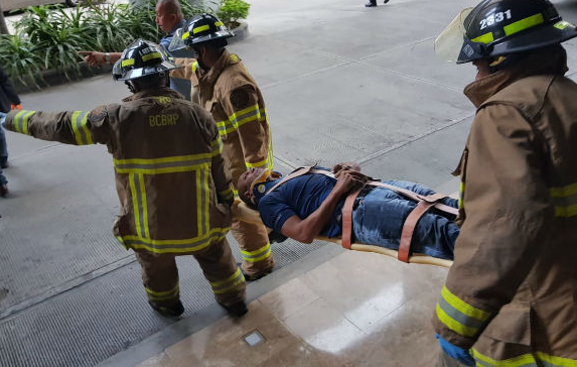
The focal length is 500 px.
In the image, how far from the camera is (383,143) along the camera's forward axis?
5.57 meters

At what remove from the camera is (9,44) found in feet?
27.3

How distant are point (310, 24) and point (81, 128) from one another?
911cm

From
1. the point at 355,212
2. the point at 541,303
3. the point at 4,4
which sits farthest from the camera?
the point at 4,4

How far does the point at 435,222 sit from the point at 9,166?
517 centimetres

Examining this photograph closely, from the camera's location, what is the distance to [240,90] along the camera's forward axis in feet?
10.6

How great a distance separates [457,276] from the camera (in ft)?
5.00

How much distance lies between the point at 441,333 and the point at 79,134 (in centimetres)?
212

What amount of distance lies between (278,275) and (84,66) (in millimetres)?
6772

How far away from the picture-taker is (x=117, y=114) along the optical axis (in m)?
2.74

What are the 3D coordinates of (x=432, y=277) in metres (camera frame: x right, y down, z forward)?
(0.98, 0.64, 3.39)

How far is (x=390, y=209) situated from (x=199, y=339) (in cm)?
149

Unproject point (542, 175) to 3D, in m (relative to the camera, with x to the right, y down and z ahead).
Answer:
(0.73, -0.02, 1.43)

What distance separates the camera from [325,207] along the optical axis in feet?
8.51

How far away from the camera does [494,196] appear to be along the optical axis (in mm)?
1440

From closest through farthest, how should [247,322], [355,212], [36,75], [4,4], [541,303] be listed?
[541,303]
[355,212]
[247,322]
[36,75]
[4,4]

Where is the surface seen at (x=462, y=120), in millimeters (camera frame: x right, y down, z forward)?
(2090, -755, 5985)

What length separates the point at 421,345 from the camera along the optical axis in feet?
9.36

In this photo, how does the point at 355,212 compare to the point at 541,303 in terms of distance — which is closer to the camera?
the point at 541,303

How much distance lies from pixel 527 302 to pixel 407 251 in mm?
765

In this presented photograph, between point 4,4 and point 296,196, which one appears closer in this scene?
point 296,196

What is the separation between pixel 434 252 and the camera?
7.44 feet

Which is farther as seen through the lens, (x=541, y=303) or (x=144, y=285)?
(x=144, y=285)
